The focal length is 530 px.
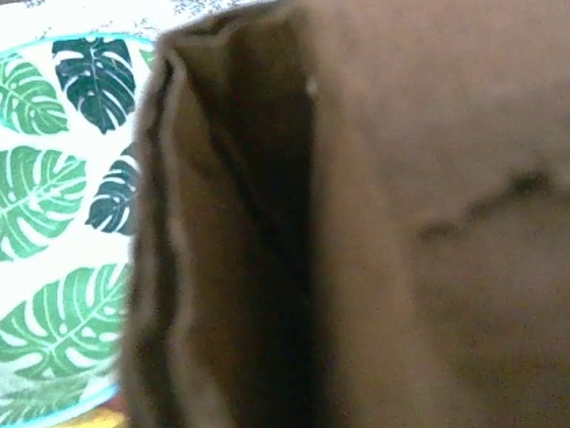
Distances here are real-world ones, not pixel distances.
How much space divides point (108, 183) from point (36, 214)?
0.027 metres

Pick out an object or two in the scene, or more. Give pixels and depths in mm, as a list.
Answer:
- leaf-print plate [7,246]: 194 mm

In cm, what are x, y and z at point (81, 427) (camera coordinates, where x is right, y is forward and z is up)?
(-5.6, 15.5, -5.9)

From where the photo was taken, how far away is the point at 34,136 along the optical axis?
7.65 inches

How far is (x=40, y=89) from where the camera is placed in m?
0.186

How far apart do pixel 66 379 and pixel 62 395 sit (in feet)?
0.073

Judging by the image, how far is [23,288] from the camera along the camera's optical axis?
18.8 cm

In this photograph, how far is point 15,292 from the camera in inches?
7.36

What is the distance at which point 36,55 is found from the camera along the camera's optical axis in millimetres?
180

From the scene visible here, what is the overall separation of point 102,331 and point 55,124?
76 mm

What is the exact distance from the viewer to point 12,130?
0.190 m

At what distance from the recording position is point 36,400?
5.44 inches

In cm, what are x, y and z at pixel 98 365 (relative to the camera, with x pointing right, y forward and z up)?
(-5.5, 16.6, -4.5)

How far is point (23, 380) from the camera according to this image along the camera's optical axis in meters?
0.158

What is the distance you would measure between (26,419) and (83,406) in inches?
0.52
